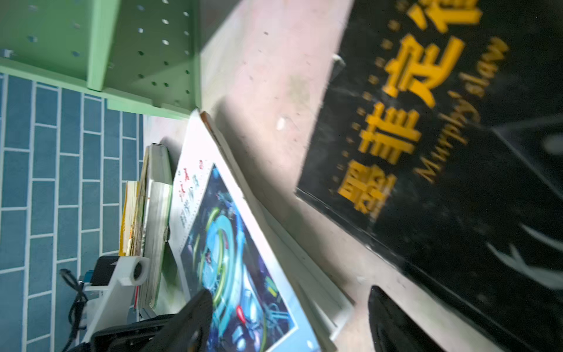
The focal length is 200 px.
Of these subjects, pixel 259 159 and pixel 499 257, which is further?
pixel 259 159

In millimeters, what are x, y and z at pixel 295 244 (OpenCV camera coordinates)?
(8, 49, 172)

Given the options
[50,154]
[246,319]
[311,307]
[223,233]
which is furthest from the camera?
[50,154]

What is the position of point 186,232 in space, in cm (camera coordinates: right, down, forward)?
(-13.0, 6.0, 26.1)

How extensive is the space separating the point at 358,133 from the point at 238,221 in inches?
4.52

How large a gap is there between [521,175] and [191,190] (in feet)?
0.889

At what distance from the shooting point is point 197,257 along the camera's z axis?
0.234m

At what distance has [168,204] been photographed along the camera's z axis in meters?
0.309

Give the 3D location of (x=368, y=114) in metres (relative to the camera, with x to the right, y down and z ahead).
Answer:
(0.048, -0.038, 0.116)

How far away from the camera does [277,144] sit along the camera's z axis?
0.625 feet

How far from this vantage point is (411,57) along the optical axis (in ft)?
0.327

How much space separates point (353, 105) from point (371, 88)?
12mm

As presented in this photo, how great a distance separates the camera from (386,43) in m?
0.107

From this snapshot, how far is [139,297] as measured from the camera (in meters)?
0.344

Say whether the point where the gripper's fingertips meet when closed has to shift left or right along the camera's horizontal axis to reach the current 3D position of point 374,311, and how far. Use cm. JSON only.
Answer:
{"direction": "right", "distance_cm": 3.9}

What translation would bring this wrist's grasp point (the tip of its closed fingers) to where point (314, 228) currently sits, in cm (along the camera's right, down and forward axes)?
(2.4, -1.7, 6.7)

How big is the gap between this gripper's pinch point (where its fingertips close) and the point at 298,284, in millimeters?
40

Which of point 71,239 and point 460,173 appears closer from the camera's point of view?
point 460,173

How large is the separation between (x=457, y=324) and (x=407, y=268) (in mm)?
34

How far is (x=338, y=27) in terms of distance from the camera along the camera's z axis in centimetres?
14.8

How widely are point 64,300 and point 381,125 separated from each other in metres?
0.766

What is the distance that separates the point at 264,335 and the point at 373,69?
0.178m

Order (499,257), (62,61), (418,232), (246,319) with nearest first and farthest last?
(499,257), (418,232), (246,319), (62,61)

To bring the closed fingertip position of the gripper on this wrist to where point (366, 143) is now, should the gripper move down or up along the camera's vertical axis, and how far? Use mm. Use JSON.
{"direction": "up", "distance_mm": 73}

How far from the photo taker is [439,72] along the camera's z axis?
0.093 metres

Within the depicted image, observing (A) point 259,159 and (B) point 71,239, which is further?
(B) point 71,239

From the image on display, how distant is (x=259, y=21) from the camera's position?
0.693ft
